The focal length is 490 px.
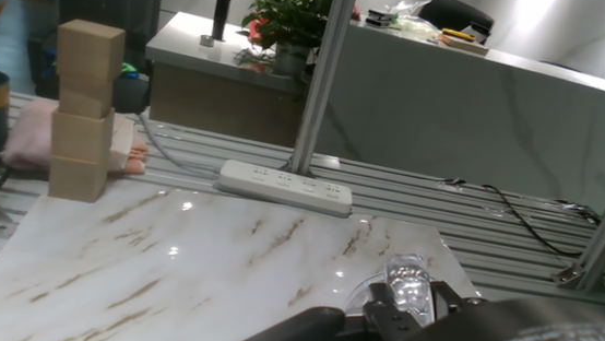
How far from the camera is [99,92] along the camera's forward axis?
2.062 ft

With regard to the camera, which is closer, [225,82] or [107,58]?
[107,58]

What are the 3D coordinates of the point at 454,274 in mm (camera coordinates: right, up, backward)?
(230, -158, -734)

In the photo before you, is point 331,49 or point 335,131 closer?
point 331,49

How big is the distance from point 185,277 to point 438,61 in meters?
1.56

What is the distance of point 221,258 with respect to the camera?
639mm

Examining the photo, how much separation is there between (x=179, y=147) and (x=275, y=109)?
1.29 metres

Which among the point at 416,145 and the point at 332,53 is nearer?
the point at 332,53

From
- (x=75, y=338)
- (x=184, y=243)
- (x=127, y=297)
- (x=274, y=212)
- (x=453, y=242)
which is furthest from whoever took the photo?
(x=453, y=242)

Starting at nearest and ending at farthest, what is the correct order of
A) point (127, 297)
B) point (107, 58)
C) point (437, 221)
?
point (127, 297) < point (107, 58) < point (437, 221)

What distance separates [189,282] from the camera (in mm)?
583

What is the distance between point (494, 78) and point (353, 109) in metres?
0.56

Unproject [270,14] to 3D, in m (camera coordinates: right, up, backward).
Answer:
(-0.127, 0.619, -1.993)

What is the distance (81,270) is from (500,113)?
1.79m

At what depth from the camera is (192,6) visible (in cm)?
278.3

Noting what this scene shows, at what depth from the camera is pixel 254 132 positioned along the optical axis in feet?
7.32

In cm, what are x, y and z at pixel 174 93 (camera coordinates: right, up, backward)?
(-54.6, 32.7, -214.6)

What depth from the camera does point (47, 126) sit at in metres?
0.73

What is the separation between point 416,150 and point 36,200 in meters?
1.64

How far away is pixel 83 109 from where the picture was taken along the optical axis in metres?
0.64

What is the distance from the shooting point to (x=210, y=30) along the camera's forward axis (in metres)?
2.55

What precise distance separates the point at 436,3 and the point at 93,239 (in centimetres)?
210.0

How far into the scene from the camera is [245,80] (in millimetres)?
2070
